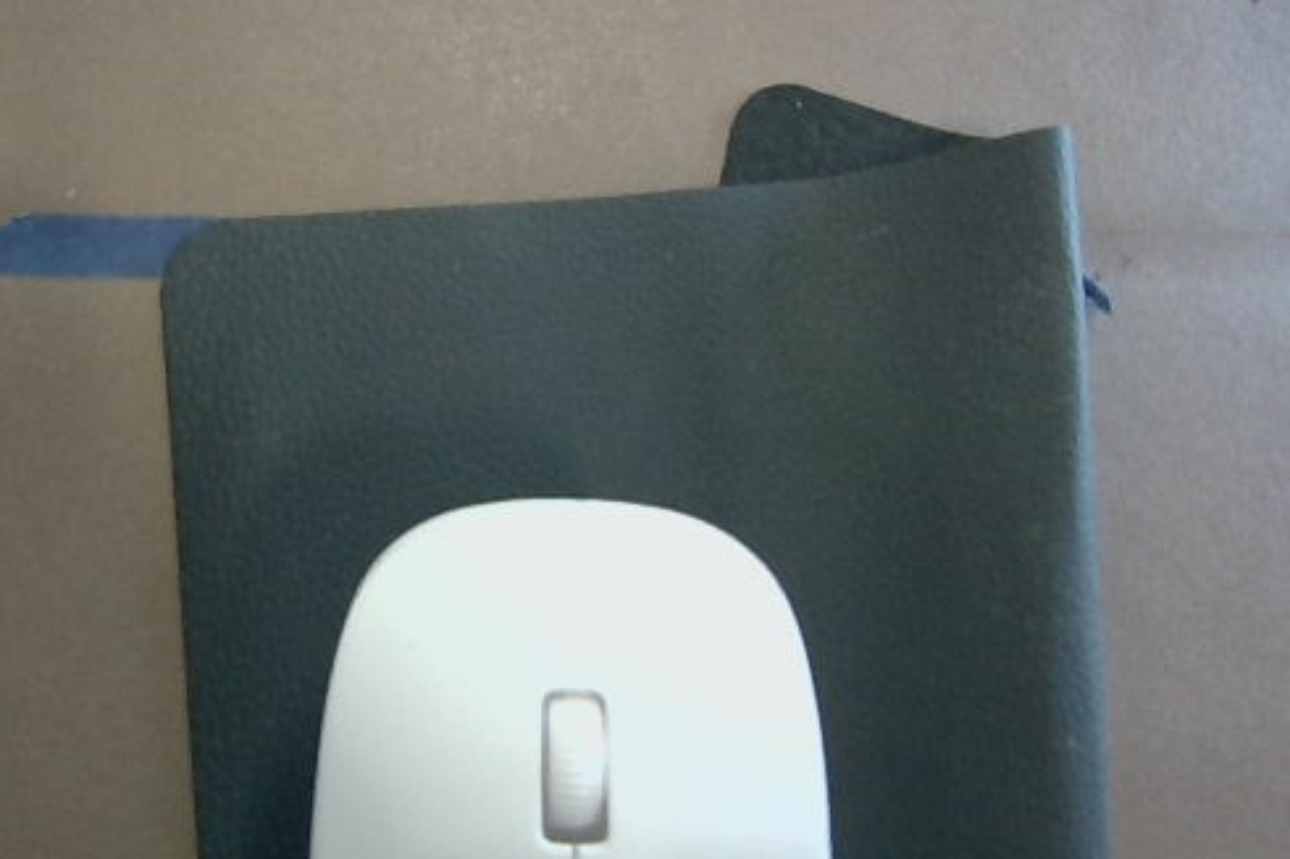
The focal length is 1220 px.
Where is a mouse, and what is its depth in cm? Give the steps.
Location: (571, 773)
Endpoints: (321, 740), (821, 740)
Size in the image = 821 - 321 = 500 px
Actual size ≈ 5.3 cm
Depth = focal length * actual size / size in the image = 1220 * 5.3 / 500 = 12.9 cm
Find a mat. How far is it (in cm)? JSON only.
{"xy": [889, 408], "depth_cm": 18.9}
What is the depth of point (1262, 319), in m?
0.216
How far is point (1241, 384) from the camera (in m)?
0.212
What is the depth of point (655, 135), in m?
0.205
